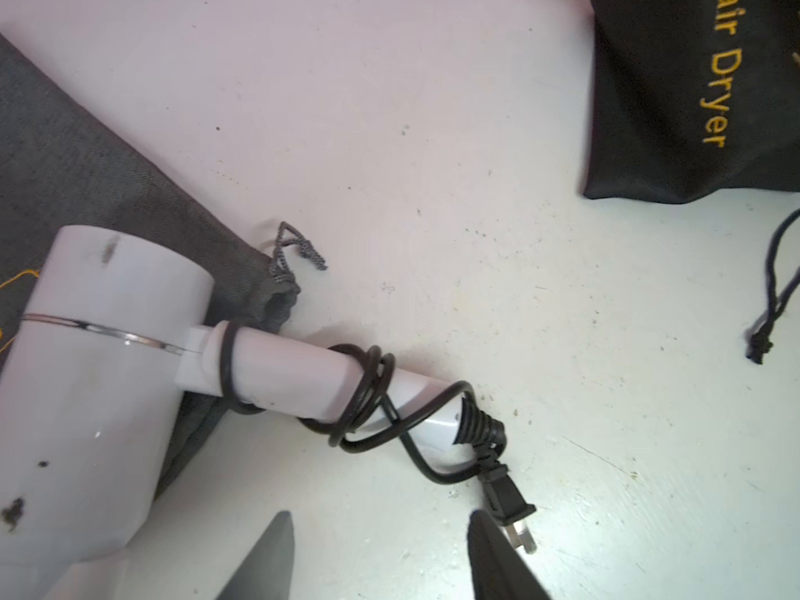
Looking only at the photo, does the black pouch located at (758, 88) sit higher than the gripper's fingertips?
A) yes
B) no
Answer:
A
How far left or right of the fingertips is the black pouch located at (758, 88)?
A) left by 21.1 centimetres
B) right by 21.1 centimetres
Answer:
B
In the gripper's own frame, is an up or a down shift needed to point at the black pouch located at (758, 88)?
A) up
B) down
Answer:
A
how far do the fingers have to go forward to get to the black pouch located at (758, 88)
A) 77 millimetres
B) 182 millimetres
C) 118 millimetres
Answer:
B
